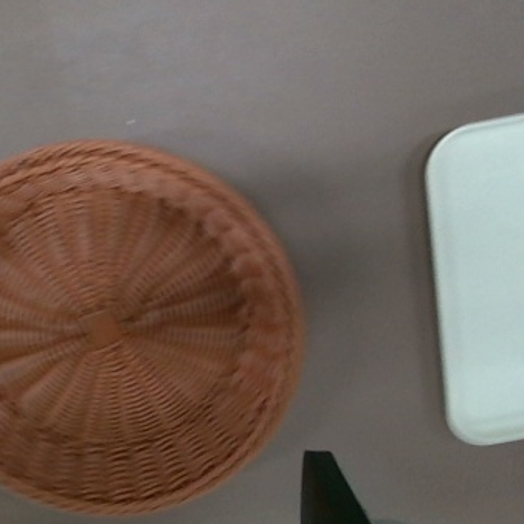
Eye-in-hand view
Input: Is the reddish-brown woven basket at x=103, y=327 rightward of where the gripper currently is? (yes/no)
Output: no
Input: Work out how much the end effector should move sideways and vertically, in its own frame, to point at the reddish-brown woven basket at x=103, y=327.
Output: left: 0.043 m, down: 0.049 m
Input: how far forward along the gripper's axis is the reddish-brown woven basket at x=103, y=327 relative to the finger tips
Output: about 0.314 m
